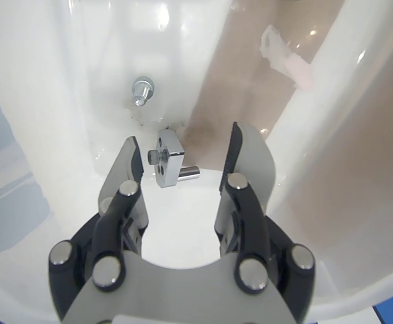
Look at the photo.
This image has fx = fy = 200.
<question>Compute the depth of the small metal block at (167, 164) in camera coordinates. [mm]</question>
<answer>127 millimeters</answer>
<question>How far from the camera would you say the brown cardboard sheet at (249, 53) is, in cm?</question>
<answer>11.2 centimeters</answer>
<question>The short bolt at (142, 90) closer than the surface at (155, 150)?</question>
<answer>Yes</answer>
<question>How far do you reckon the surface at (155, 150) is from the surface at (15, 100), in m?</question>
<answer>0.095 meters</answer>
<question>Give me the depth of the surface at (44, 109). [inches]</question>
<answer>4.4 inches</answer>
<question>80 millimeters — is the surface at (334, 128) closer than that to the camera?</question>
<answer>No</answer>
